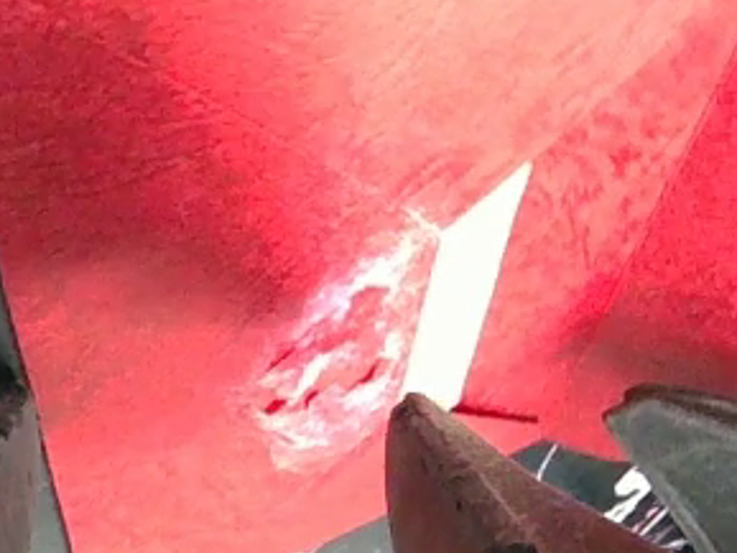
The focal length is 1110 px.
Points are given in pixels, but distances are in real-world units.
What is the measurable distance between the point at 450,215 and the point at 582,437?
4.39 inches

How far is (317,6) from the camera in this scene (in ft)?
0.376

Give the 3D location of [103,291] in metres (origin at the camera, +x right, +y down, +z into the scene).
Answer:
(-0.032, 0.002, 0.132)

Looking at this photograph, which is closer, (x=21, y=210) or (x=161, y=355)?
(x=21, y=210)

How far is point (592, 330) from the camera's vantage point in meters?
0.223

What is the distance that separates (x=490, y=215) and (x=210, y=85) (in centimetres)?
6.2

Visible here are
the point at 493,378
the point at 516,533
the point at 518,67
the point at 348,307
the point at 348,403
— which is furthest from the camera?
the point at 493,378

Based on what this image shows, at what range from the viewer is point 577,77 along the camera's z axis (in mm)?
150

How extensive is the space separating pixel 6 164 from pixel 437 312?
0.088 metres

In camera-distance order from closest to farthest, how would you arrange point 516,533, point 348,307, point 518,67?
point 516,533
point 518,67
point 348,307

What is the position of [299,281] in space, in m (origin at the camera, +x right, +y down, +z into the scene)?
(-0.010, 0.001, 0.153)

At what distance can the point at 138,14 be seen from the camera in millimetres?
103

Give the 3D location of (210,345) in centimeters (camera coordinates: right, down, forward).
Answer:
(-2.2, 1.0, 15.4)

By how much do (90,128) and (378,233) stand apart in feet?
0.173

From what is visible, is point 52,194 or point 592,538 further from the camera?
point 52,194

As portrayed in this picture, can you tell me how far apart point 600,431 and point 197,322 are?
5.16 inches

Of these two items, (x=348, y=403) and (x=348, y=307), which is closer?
(x=348, y=307)

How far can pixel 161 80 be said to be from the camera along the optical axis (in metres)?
0.111

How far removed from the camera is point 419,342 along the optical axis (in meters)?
0.186

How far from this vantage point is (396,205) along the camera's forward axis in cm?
15.0

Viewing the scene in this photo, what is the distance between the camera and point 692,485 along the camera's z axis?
0.681ft

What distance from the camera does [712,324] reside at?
0.689ft
